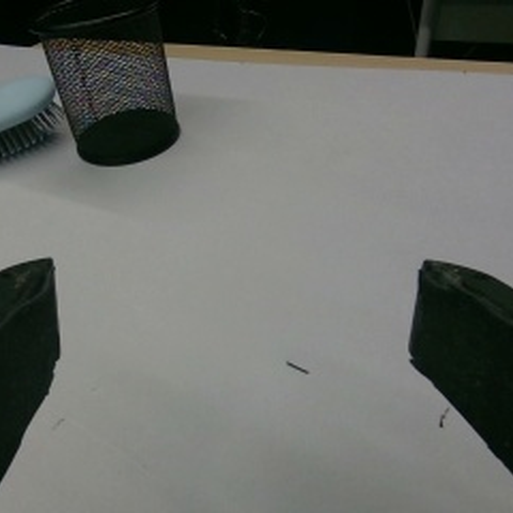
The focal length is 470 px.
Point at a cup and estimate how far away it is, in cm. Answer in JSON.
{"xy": [101, 35], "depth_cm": 28.3}
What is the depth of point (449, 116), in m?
0.32
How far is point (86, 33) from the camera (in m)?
0.28
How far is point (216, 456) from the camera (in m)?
0.17
